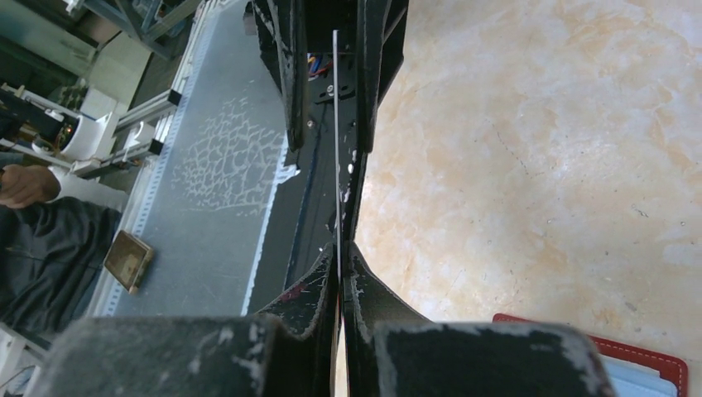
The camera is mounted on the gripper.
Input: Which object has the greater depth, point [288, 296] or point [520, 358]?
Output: I'd go with point [288, 296].
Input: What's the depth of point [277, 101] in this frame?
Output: Depth: 534 mm.
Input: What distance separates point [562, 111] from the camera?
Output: Somewhere near 283 mm.
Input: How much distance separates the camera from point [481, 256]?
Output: Estimated at 282 mm.
